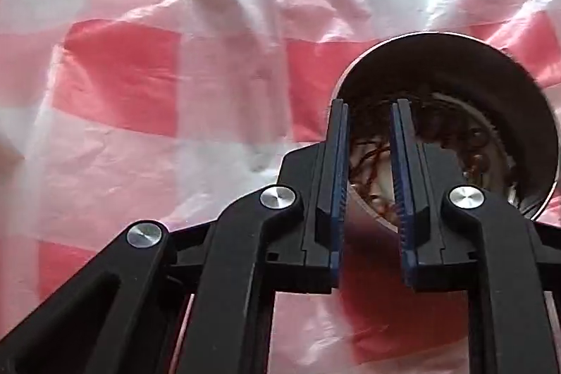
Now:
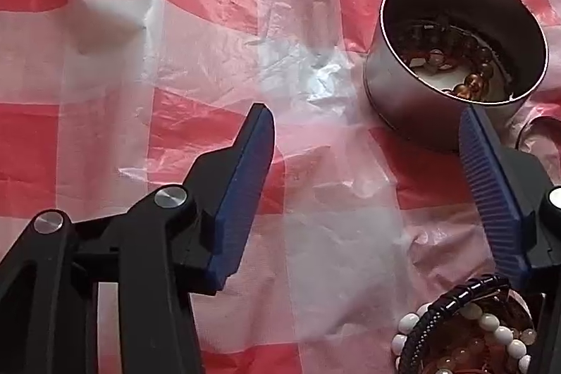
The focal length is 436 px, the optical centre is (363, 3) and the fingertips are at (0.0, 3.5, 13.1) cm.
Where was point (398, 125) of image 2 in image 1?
[362, 245]
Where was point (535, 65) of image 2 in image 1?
[543, 142]
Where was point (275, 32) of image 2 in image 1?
[200, 129]
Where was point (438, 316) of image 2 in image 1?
out of view
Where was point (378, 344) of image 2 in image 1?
out of view
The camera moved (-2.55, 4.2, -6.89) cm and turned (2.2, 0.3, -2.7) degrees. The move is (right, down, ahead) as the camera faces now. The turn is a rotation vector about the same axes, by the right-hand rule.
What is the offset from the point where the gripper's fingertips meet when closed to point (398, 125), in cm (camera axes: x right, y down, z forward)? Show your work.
In image 1: (362, 245)
Lens distortion: too large to triangulate
Estimated depth ≈ 22.5 cm
Right of the camera ≈ 1.9 cm
Down from the camera ≈ 6.5 cm
From the fingertips = (right, down, depth) − fingertips = (1.9, 6.5, 22.5) − (0.0, 3.5, 13.1) = (1.9, 3.0, 9.4) cm
Between the fingers? no
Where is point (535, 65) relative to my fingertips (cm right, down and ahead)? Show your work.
In image 1: (543, 142)
Lens distortion: too large to triangulate
Estimated depth ≈ 23.0 cm
Right of the camera ≈ 9.7 cm
Down from the camera ≈ 3.5 cm
From the fingertips = (right, down, depth) − fingertips = (9.7, 3.5, 23.0) − (0.0, 3.5, 13.1) = (9.7, 0.0, 9.9) cm
Between the fingers? no
